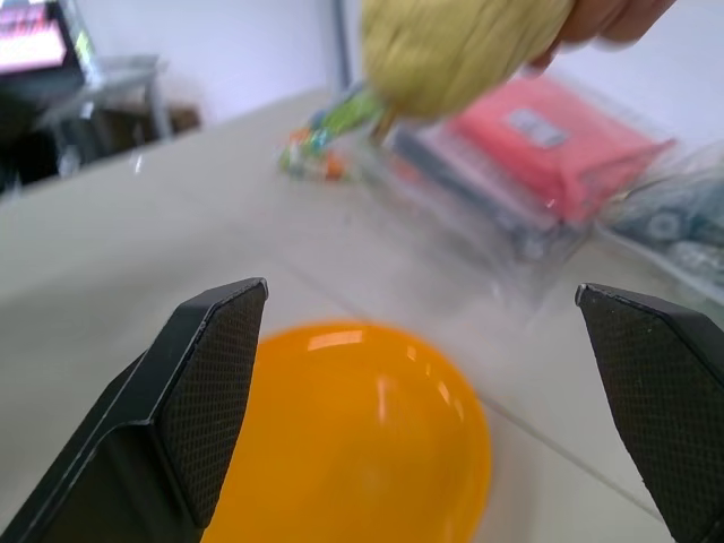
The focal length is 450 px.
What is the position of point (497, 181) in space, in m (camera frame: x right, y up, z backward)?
(0.128, 0.081, -0.403)

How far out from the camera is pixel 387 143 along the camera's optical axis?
455 millimetres

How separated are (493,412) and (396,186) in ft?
0.731

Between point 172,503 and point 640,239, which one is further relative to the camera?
point 640,239

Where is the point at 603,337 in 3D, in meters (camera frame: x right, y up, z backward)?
(0.051, -0.014, -0.092)

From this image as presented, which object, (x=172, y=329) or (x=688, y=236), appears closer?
(x=172, y=329)

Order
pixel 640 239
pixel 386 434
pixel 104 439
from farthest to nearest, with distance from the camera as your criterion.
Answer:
pixel 640 239, pixel 386 434, pixel 104 439

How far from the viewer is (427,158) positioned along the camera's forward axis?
1.411 feet

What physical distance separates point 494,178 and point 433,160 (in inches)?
2.38

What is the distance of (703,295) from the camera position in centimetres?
34.1

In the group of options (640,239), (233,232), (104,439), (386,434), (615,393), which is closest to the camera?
(104,439)

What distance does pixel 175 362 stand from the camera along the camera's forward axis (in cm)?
6.4

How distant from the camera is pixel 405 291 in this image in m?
0.392

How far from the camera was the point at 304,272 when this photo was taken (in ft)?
1.407

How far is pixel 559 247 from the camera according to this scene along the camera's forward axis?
1.351 ft

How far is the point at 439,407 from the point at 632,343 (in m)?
0.219

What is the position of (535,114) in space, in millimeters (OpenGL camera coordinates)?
(187, 163, -462)

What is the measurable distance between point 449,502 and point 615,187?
1.072 ft

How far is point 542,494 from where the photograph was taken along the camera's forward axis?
244 mm

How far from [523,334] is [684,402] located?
28.2 centimetres

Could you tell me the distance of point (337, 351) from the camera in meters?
0.335

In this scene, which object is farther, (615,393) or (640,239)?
(640,239)
